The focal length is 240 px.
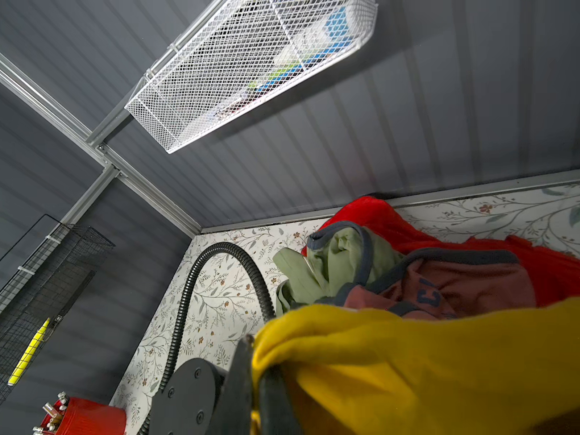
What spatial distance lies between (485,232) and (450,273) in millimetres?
150

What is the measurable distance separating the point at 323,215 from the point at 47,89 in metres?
0.814

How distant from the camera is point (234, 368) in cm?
7.5

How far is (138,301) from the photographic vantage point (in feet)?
2.544

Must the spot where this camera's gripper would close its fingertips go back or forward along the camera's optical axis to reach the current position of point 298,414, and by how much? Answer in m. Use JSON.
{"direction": "back", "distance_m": 0.032}

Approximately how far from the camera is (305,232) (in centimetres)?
63.8

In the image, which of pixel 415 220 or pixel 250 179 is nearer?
pixel 415 220

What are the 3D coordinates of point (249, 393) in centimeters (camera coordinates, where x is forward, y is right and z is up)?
(6.7, -1.2, -4.5)

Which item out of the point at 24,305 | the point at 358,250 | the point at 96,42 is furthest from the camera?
the point at 24,305

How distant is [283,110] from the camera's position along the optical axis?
0.475 metres

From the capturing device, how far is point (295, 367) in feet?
0.287

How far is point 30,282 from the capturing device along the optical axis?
1.791 feet

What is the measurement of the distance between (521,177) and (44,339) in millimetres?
989

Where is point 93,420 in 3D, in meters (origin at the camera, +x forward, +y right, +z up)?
(0.520, -0.458, -0.445)

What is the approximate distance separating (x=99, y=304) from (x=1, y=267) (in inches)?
9.77

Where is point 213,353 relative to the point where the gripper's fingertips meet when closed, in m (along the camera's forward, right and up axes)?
(0.472, -0.169, -0.255)

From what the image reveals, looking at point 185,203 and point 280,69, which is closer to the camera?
point 280,69

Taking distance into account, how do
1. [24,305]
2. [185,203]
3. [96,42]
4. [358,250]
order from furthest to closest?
[185,203]
[24,305]
[96,42]
[358,250]

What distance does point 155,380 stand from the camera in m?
0.613

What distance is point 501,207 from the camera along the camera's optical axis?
0.449 m

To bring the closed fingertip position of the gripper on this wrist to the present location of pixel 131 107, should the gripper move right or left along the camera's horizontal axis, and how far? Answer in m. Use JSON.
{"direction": "left", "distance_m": 0.260}

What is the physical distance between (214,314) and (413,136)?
59.4 cm

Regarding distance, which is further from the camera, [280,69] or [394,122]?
[394,122]

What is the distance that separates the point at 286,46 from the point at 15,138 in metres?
0.758

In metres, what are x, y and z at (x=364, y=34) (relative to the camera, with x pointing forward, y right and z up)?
(0.251, 0.072, 0.170)

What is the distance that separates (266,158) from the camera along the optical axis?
23.19 inches

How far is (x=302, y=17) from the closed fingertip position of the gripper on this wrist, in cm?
31.9
